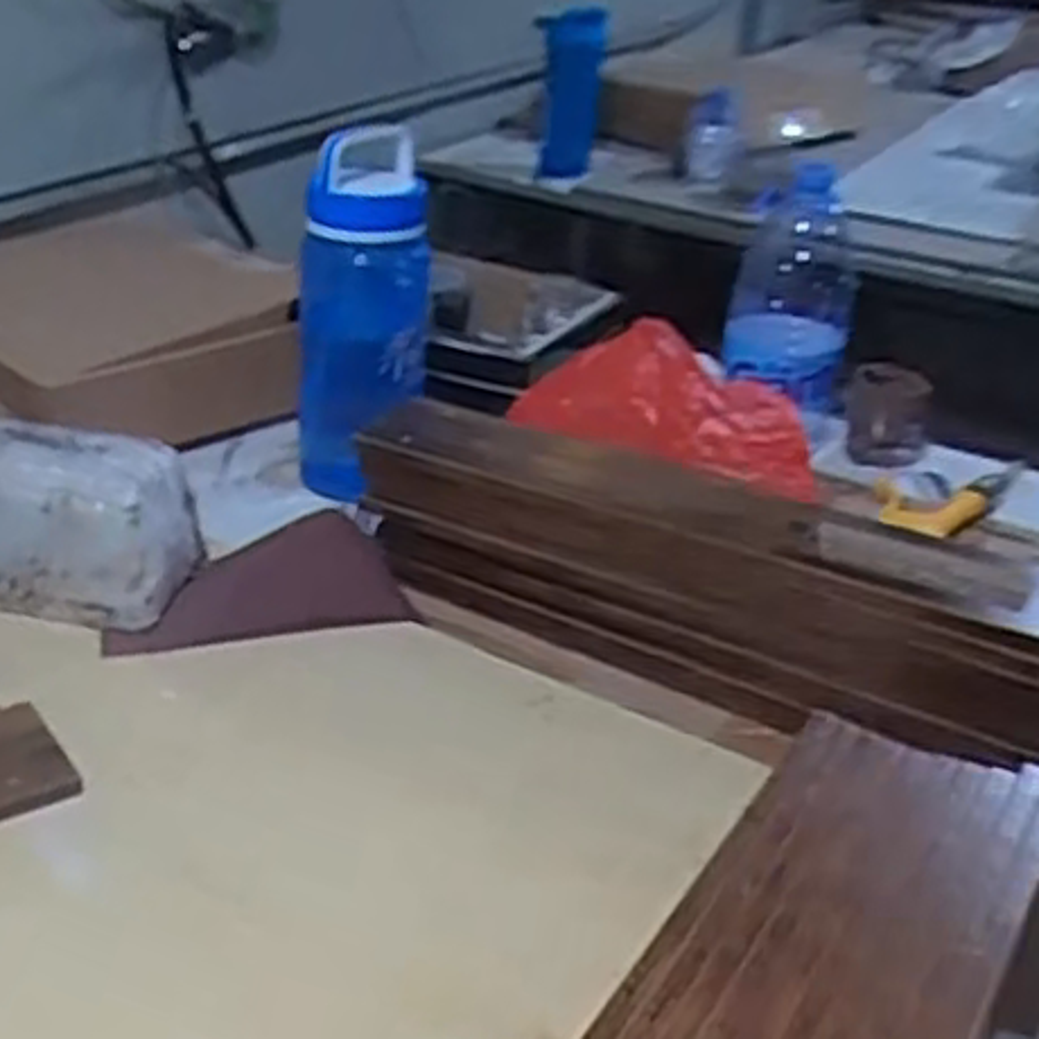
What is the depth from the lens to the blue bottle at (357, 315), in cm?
113.3
